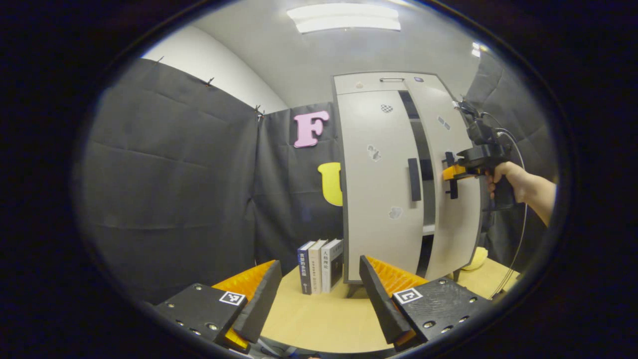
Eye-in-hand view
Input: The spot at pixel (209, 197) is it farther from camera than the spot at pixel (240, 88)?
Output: No.
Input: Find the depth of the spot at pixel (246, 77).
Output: Approximately 5.9 feet.
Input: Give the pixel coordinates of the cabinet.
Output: (393, 174)
